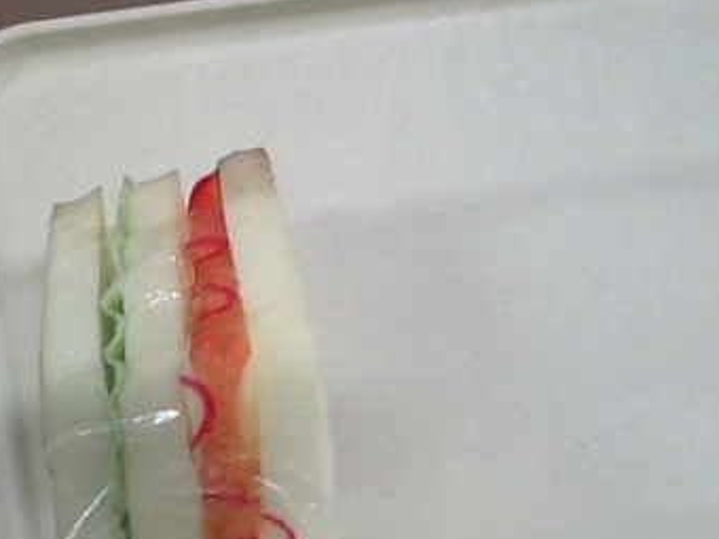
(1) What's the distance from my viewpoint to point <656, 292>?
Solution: 25.1 cm
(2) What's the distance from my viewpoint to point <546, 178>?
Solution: 24.8 cm
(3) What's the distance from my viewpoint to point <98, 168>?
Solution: 23.4 cm
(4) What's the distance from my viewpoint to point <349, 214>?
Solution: 24.1 cm
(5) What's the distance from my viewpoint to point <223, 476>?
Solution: 12.0 cm
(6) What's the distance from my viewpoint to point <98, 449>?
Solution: 12.3 cm
